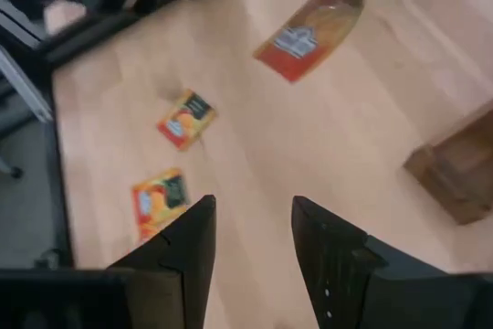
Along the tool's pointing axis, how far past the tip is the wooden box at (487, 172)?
About 17.4 cm.
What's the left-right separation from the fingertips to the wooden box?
24.4 cm to the right.
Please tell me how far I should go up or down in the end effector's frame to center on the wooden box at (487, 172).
5.6 cm down.
